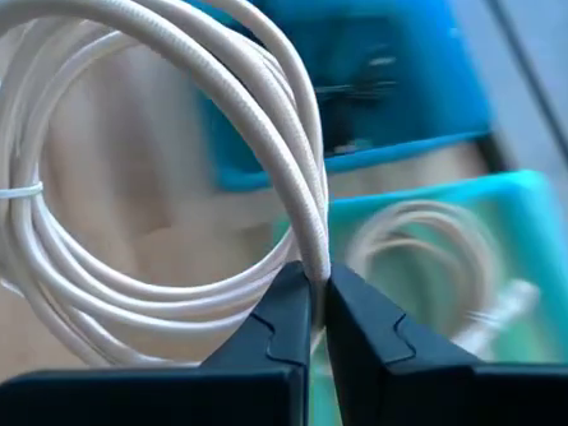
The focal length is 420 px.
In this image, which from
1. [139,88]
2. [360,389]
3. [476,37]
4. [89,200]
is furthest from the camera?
[476,37]

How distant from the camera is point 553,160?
1644mm

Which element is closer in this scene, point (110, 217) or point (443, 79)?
point (110, 217)

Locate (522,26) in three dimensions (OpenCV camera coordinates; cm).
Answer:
(105.5, -82.7, 180.8)

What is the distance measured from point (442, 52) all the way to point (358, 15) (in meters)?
0.099

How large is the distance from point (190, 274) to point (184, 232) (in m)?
0.035

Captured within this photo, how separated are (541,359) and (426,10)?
35.9 cm

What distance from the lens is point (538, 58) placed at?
5.836 ft

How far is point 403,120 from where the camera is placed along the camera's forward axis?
424 millimetres

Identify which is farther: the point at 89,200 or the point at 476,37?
the point at 476,37

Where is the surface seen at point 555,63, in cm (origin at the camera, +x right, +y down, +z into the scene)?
(119.3, -65.9, 179.8)

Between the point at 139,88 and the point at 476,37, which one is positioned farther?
the point at 476,37

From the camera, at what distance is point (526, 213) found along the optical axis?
0.387 metres

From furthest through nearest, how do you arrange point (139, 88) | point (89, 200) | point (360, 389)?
1. point (139, 88)
2. point (89, 200)
3. point (360, 389)

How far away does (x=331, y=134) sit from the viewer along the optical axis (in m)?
0.388

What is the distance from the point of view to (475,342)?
328 mm

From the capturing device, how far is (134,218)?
0.332 m

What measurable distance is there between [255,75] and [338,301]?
0.052m

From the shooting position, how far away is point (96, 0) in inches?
3.27

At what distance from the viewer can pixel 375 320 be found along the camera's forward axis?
7.3 cm

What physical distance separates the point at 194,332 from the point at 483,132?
0.335 meters

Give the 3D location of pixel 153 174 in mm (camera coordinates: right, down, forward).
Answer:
(-109, -33, 345)

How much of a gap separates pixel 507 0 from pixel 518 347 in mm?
1950
